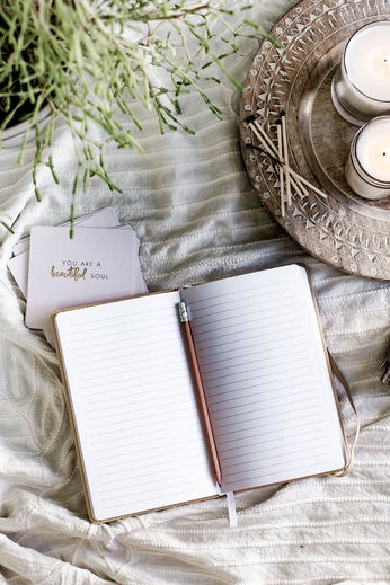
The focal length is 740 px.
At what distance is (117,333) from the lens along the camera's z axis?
1.04 metres

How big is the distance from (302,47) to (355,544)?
0.70 m

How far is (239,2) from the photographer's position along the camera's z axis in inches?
42.3

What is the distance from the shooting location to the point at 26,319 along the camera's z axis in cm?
107

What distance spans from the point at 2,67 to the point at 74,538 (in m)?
0.67

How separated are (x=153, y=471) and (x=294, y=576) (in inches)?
9.8

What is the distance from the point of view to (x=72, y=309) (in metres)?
1.03

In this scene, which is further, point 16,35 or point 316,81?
point 316,81

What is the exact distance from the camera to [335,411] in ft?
3.40

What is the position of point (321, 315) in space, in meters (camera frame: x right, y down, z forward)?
(0.18, 0.03, 1.07)

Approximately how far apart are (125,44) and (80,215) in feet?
1.58

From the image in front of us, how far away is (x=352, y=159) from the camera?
947 millimetres

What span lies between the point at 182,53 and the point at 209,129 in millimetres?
115

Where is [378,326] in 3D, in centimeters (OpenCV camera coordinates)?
(26, 5, 107)

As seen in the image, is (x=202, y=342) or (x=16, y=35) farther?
(x=202, y=342)

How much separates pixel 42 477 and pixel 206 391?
10.3 inches

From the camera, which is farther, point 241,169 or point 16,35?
point 241,169

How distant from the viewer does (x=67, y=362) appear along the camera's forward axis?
1.03 meters

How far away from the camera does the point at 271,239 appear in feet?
3.56

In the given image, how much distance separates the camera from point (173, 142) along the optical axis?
3.57 ft

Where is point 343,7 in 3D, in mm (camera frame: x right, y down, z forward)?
(203, -391, 1006)
